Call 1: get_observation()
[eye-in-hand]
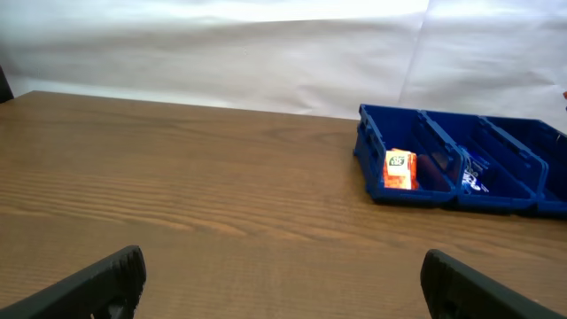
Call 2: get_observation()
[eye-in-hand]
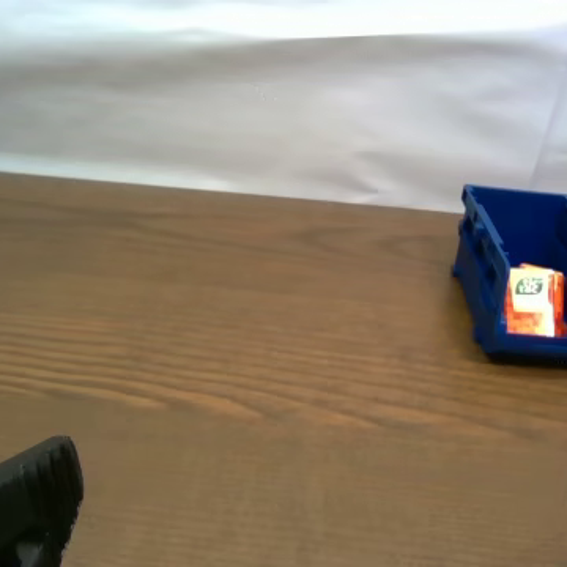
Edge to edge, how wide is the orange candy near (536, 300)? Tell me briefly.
0.042 m, roughly.

